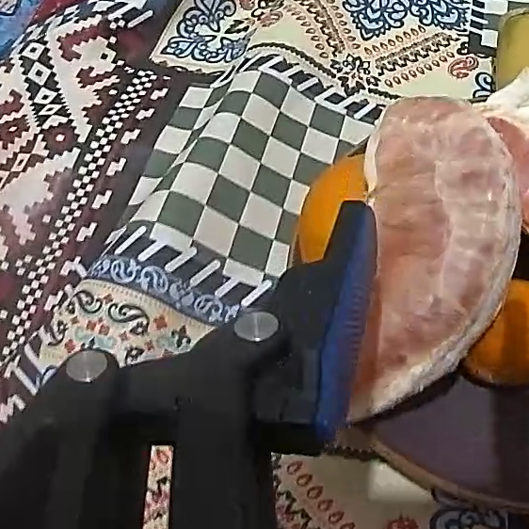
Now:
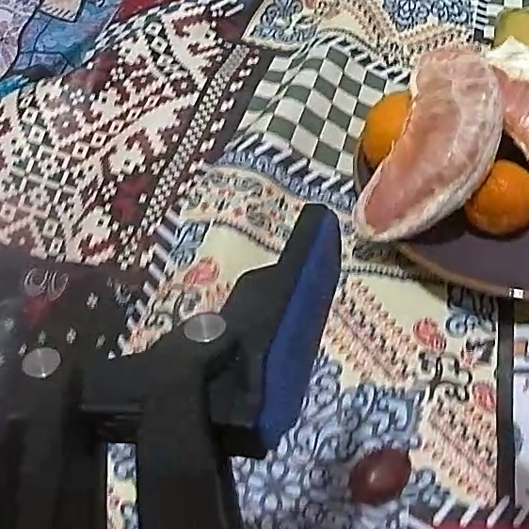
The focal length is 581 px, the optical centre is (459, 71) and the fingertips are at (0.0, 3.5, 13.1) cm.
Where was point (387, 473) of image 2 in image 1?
out of view
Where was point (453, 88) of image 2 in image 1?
[437, 175]
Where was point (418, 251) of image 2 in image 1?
[381, 437]
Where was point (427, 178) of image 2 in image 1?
[394, 336]
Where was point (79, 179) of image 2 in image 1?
out of view
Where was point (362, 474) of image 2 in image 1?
out of view
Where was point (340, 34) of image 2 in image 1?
[278, 51]
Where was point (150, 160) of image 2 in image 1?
[14, 254]
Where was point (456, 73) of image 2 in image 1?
[442, 149]
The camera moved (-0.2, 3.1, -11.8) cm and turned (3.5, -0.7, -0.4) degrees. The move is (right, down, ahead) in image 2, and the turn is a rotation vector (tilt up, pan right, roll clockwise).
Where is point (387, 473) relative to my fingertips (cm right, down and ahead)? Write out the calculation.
Match in image 1: out of view, so can't triangulate
Depth ≈ 17.5 cm
Right of the camera ≈ -2.6 cm
Down from the camera ≈ 14.8 cm
Offset = (right, down, depth) − fingertips = (-2.6, 14.8, 17.5) − (0.0, 3.5, 13.1) = (-2.6, 11.3, 4.4) cm
Between the fingers? no
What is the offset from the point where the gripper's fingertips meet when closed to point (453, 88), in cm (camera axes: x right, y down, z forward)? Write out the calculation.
Match in image 1: (437, 175)
Lens distortion: small
Corrected for the turn = (437, 175) rotated by (-3.5, 0.7, 0.4) degrees = (443, 212)
Parallax in y = 212 − 88 = 124 px
Pixels from centre = 212 − 71 = 141 px
Depth = (focal length × move down − pixels from centre × move ahead) ÷ parallax = (581 × 3.1 − 141 × (-11.8)) ÷ 124 = (1801.1 − (-1663.8)) ÷ 124 = 3464.9 ÷ 124 = 27.9 cm
Right of the camera = (x − centre x) × depth ÷ focal length = (453 − 459) × 27.9 ÷ 581 = -0.3 cm
Down from the camera = (y − centre y) × depth ÷ focal length = (88 − 71) × 27.9 ÷ 581 = 0.8 cm
Offset = (right, down, depth) − fingertips = (-0.3, 0.8, 27.9) − (0.0, 3.5, 13.1) = (-0.3, -2.7, 14.8) cm
Between the fingers? no
